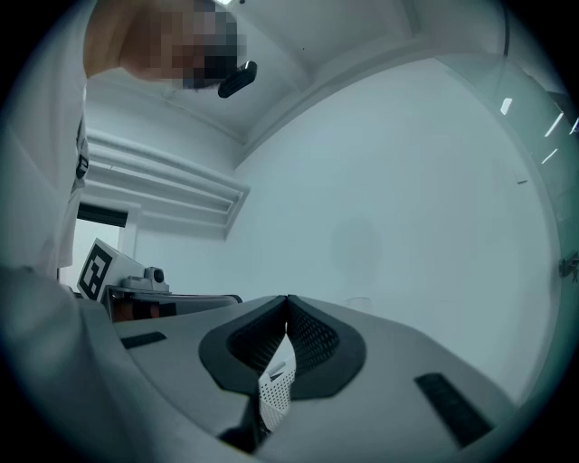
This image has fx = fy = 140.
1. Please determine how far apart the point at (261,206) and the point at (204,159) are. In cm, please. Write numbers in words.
one hundred nine centimetres
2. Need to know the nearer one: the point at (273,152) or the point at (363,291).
the point at (363,291)
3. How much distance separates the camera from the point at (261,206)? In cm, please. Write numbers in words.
one hundred fourteen centimetres
